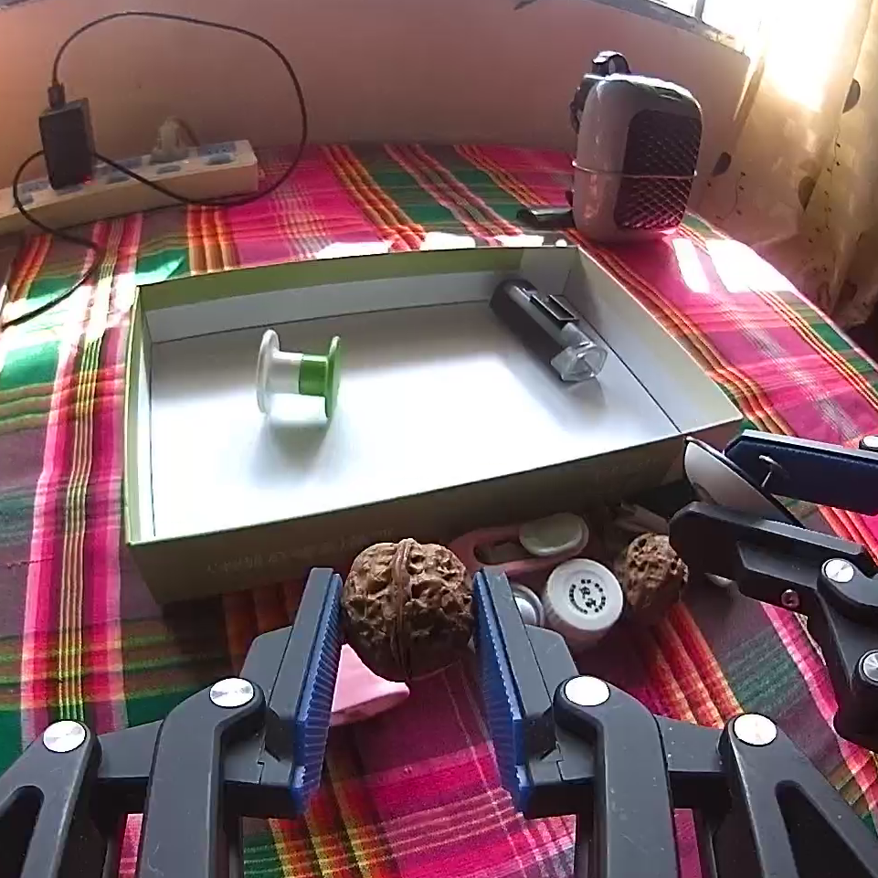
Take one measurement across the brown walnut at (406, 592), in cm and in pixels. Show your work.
Physical size ≈ 2.9 cm
Endpoints: (403, 539), (411, 679)
Size in pixels = √((411 - 403)² + (679 - 539)²) = 140 px
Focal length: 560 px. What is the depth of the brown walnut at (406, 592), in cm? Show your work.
Distance from the camera = focal length · physical size / size in pixels = 560 · 2.9 / 140 = 11.6 cm
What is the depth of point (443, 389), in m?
0.255
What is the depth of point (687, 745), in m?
0.067
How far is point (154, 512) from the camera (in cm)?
19.3
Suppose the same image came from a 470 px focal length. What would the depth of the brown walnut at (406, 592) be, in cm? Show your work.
Distance from the camera = focal length · physical size / size in pixels = 470 · 2.9 / 140 = 9.7 cm
